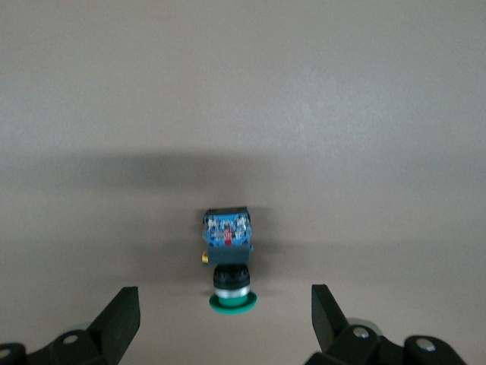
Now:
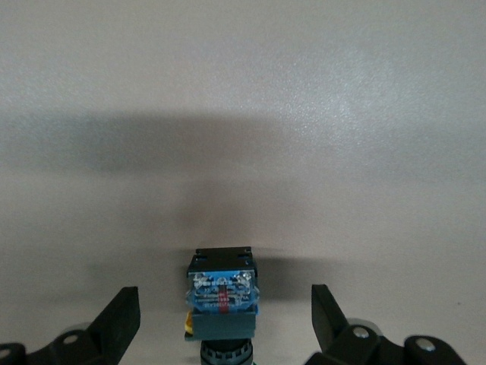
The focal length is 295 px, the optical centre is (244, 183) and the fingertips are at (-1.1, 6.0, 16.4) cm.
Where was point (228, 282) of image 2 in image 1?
[230, 223]
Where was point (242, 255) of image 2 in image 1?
[240, 209]
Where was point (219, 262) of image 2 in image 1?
[225, 212]
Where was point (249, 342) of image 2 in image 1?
[247, 269]
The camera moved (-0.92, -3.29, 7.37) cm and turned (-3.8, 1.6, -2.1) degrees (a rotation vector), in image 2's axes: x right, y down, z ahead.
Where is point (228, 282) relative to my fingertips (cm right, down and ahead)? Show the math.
In image 1: (230, 223)
Lens distortion: small
With the camera's turn undone = (230, 223) rotated by (3.8, -1.6, 2.1) degrees = (221, 203)
Shift in y = 203 − 282 = -79 px
Pixels from centre = 203 − 183 = 20 px
Depth = (focal length × move down − pixels from centre × move ahead) ÷ shift = (295 × (-3.29) − 20 × 7.37) ÷ (-79) = (-970.55 − 147.4) ÷ (-79) = -1117.95 ÷ (-79) = 14.2 cm
Right of the camera = (x − centre x) × depth ÷ focal length = (228 − 244) × 14.2 ÷ 295 = -0.8 cm
Down from the camera = (y − centre y) × depth ÷ focal length = (282 − 183) × 14.2 ÷ 295 = 4.8 cm
Offset = (right, down, depth) − fingertips = (-0.8, 4.8, 14.2) − (-1.1, 6.0, 16.4) = (0.3, -1.2, -2.2) cm
Would the fingertips close on that exact spot? maybe
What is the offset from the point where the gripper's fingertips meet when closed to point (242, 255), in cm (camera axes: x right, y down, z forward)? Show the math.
In image 1: (240, 209)
Lens distortion: small
With the camera's turn undone = (240, 209) rotated by (3.8, -1.6, 2.1) degrees = (231, 189)
Shift in y = 189 − 255 = -66 px
Pixels from centre = 189 − 183 = 6 px
Depth = (focal length × move down − pixels from centre × move ahead) ÷ shift = (295 × (-3.29) − 6 × 7.37) ÷ (-66) = (-970.55 − 44.22) ÷ (-66) = -1014.77 ÷ (-66) = 15.4 cm
Right of the camera = (x − centre x) × depth ÷ focal length = (242 − 244) × 15.4 ÷ 295 = -0.1 cm
Down from the camera = (y − centre y) × depth ÷ focal length = (255 − 183) × 15.4 ÷ 295 = 3.8 cm
Offset = (right, down, depth) − fingertips = (-0.1, 3.8, 15.4) − (-1.1, 6.0, 16.4) = (1.0, -2.2, -1.0) cm
Would the fingertips close on that exact spot? no
